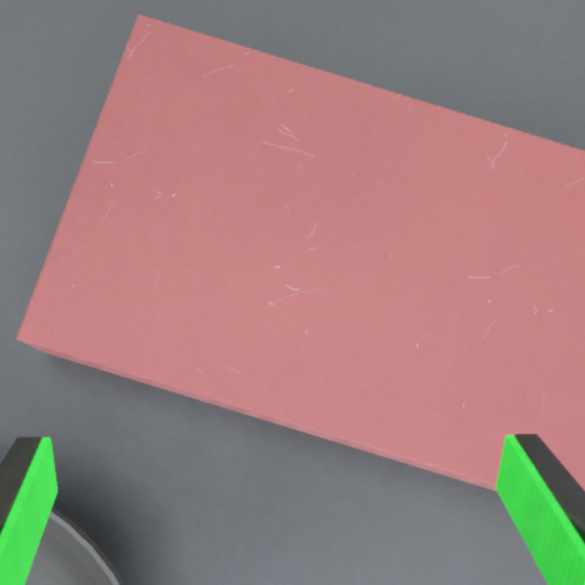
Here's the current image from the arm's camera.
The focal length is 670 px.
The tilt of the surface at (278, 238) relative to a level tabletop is 0°.
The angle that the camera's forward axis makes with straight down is 14°.
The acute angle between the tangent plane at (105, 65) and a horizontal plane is 0°.
